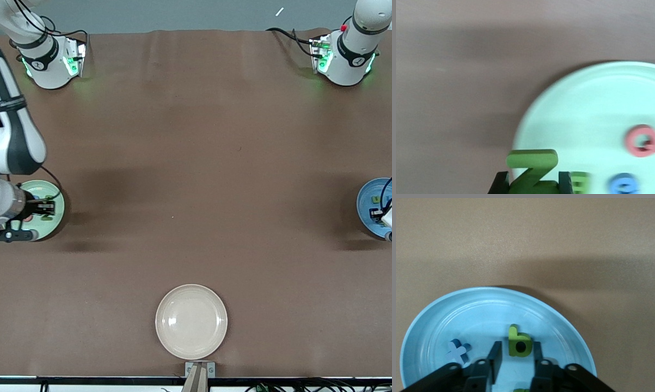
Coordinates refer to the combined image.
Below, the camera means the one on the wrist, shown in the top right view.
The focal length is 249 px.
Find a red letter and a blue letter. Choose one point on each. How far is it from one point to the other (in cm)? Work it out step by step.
Red letter: pixel (643, 140), depth ≈ 24.5 cm
Blue letter: pixel (624, 185), depth ≈ 25.6 cm
Offset across the image ≈ 5.2 cm
Depth offset = 25.6 − 24.5 = 1.1 cm
Straight-line distance = √(offset across the image² + depth offset²) = √(5.2² + 1.1²) = 5.3 cm
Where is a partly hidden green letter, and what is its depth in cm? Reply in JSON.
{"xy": [579, 183], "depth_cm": 26.1}
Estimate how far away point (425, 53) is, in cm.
23.7
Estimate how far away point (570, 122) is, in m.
0.246
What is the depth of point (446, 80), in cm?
24.4
